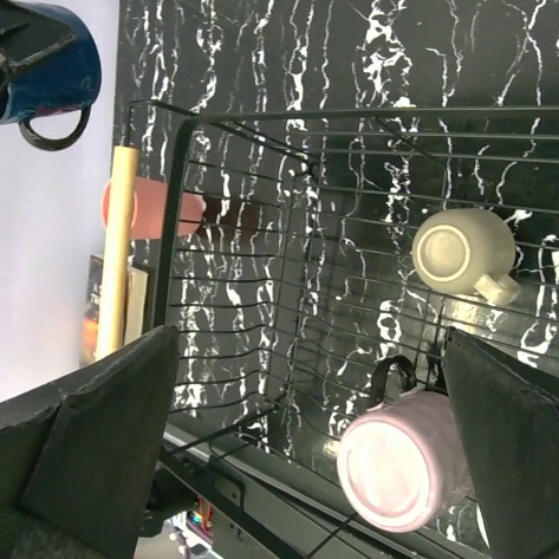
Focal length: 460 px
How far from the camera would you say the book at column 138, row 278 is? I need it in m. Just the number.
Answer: 0.683
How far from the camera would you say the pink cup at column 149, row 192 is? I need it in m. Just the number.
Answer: 0.538
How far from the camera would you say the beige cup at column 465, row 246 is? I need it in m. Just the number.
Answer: 0.314
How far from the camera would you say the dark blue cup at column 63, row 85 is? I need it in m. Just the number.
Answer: 0.365
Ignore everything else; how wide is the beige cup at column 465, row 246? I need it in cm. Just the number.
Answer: 7.0
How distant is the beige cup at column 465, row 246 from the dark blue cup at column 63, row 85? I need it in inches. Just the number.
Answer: 13.1
